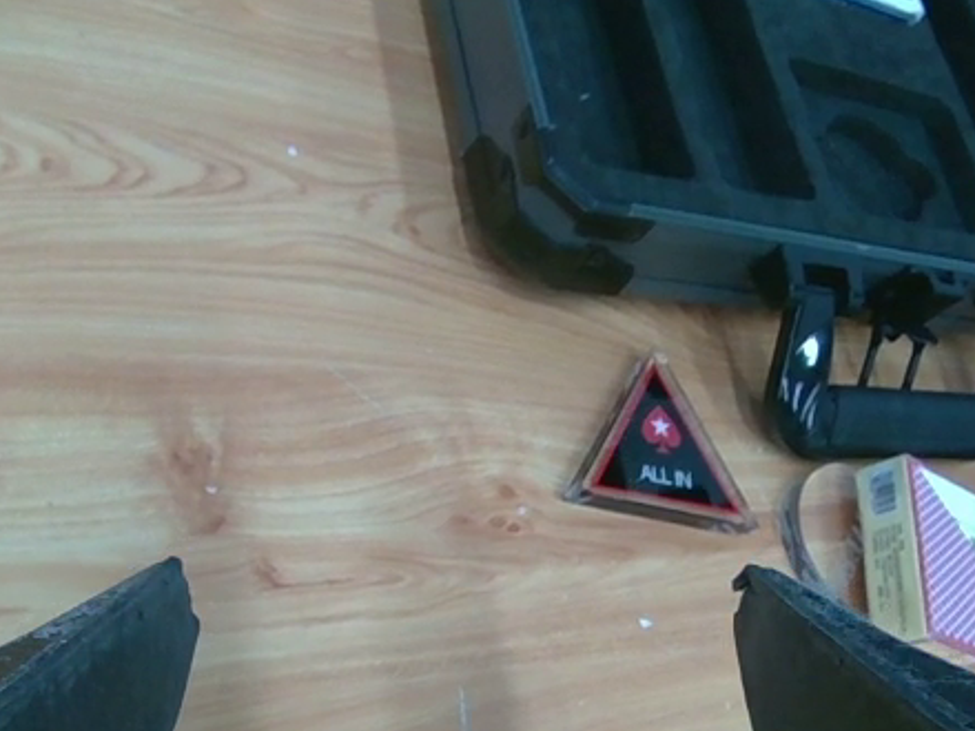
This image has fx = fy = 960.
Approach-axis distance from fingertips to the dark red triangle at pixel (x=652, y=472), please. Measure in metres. 0.113 metres
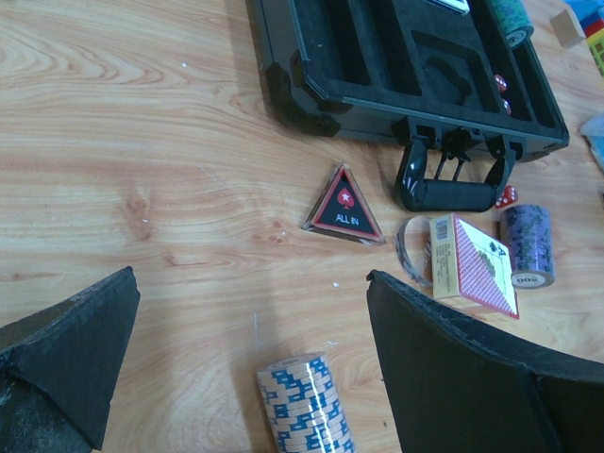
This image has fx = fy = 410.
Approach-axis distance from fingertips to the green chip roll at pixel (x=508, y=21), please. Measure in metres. 0.353 metres
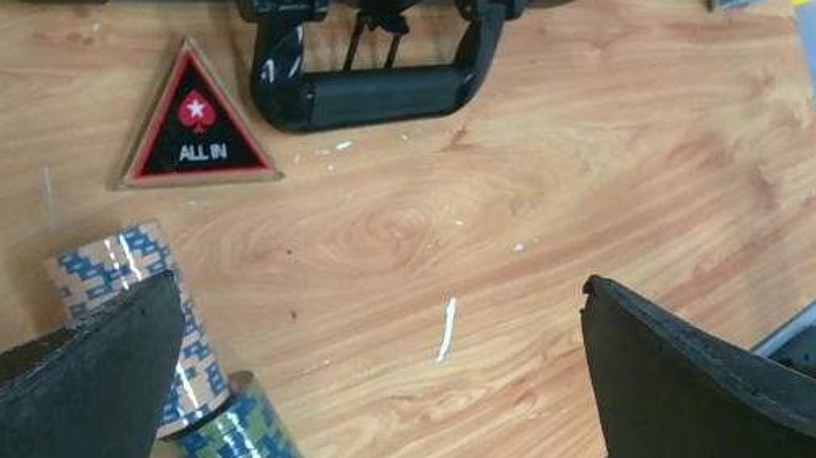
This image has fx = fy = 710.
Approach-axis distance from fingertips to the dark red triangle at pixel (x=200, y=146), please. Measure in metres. 0.115 metres
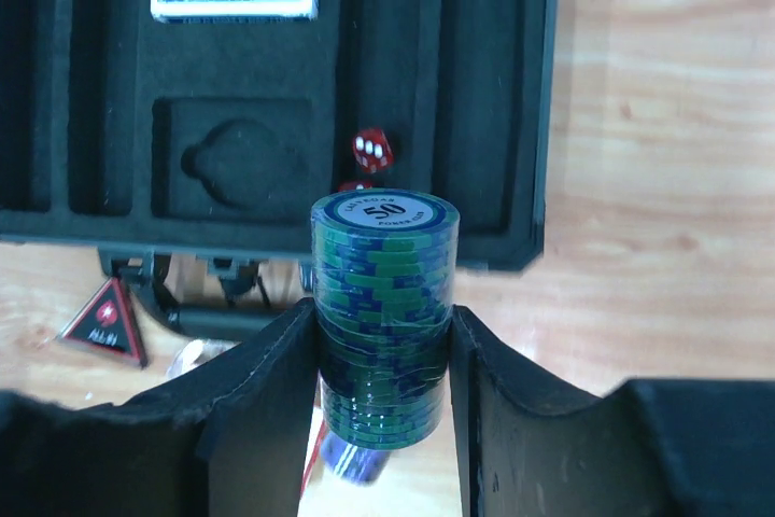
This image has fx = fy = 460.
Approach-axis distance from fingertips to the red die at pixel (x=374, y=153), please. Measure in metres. 0.113 metres
